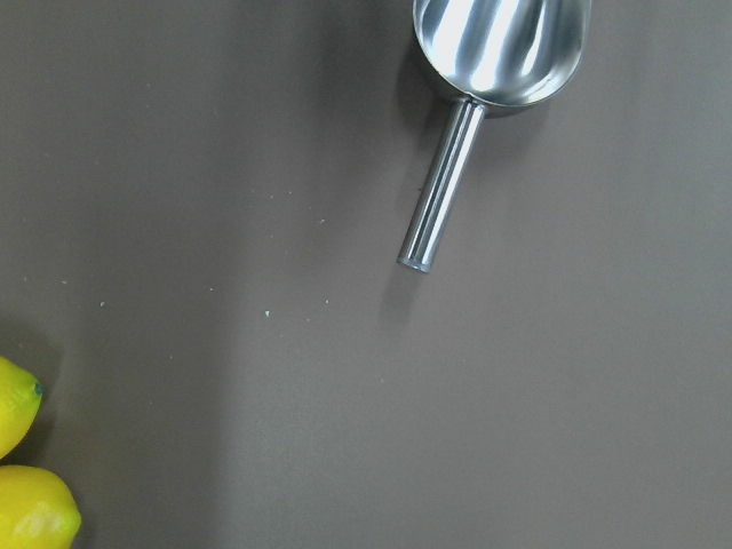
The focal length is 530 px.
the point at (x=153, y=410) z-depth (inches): 13
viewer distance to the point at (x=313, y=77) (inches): 12
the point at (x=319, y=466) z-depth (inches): 13
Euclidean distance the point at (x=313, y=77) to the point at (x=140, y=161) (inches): 4
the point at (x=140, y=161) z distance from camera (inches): 12
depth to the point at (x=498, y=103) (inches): 11
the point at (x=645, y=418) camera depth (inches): 14
